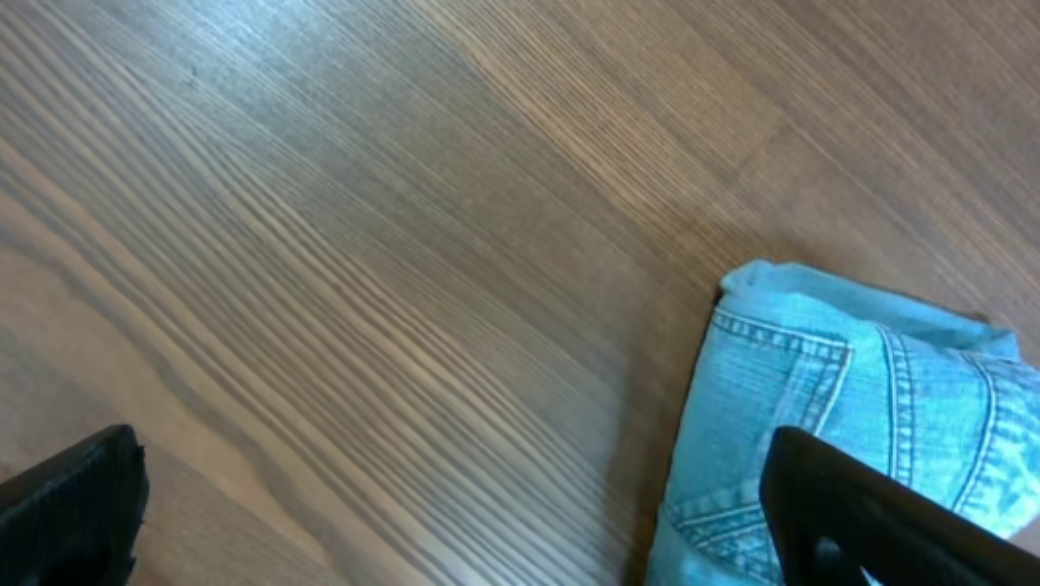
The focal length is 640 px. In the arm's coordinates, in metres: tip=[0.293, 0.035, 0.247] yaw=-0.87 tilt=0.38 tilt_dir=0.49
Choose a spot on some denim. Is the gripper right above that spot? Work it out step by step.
Denim: pixel (836, 358)
Going straight down, the gripper lands at: (417, 253)
Gap right in the picture ≈ 0.193 m
Gap up in the picture ≈ -0.039 m
Picture right, in the arm's axes = (cos(yaw), sin(yaw)) = (cos(-0.87), sin(-0.87)) = (0.645, -0.764)
Picture up, in the arm's axes = (-sin(yaw), cos(yaw)) = (0.764, 0.645)
Move = gap right * picture right + gap up * picture up = 0.193 * (0.645, -0.764) + (-0.039) * (0.764, 0.645) = (0.095, -0.173) m
New position = tip + move = (0.293, 0.035) + (0.095, -0.173) = (0.388, -0.138) m
Distance to move = sqrt(0.095^2 + (-0.173)^2) = 0.197 m
Lined up (within 0.02 m)? 0.197 >= 0.02, so no
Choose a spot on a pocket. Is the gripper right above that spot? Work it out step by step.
Pocket: pixel (769, 370)
Going straight down, the gripper lands at: (417, 253)
Gap right in the picture ≈ 0.170 m
Gap up in the picture ≈ -0.049 m
Picture right, in the arm's axes = (cos(yaw), sin(yaw)) = (cos(-0.87), sin(-0.87)) = (0.645, -0.764)
Picture up, in the arm's axes = (-sin(yaw), cos(yaw)) = (0.764, 0.645)
Move = gap right * picture right + gap up * picture up = 0.170 * (0.645, -0.764) + (-0.049) * (0.764, 0.645) = (0.072, -0.161) m
New position = tip + move = (0.293, 0.035) + (0.072, -0.161) = (0.365, -0.126) m
Distance to move = sqrt(0.072^2 + (-0.161)^2) = 0.176 m
Lined up (within 0.02 m)? 0.176 >= 0.02, so no
